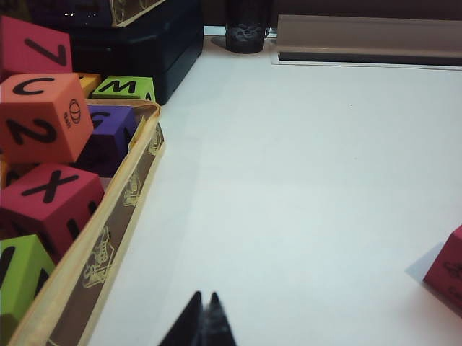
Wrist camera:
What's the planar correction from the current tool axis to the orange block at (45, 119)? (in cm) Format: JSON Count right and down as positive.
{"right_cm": -12.5, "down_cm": -0.2}
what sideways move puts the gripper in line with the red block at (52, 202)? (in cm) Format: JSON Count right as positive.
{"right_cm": -11.2}
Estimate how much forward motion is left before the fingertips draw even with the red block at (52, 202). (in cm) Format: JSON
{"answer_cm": 11.3}
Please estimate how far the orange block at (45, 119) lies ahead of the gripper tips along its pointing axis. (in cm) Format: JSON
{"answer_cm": 15.2}
